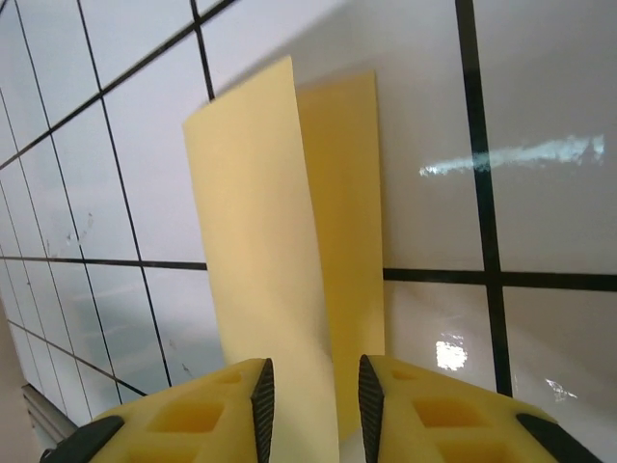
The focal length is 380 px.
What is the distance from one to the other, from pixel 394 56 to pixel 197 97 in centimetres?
9.1

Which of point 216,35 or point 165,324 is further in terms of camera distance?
point 165,324

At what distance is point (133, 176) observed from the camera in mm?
211

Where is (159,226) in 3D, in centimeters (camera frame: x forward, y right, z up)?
(20.4, -8.0, 0.5)

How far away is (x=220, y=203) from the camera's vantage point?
6.12 inches

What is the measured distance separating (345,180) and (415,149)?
0.024 m

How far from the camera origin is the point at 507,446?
0.055 meters

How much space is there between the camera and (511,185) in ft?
0.294

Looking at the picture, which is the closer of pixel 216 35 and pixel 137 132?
pixel 216 35

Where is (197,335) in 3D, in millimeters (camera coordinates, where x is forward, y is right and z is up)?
(205, -60, -54)

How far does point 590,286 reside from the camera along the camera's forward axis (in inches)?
3.30

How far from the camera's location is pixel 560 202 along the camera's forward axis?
0.275ft

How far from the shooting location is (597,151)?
0.078 meters

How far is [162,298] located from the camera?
221mm

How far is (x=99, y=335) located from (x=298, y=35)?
0.962ft

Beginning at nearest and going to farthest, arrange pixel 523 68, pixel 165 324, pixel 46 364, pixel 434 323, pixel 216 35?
pixel 523 68 < pixel 434 323 < pixel 216 35 < pixel 165 324 < pixel 46 364

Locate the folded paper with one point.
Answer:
[255,222]
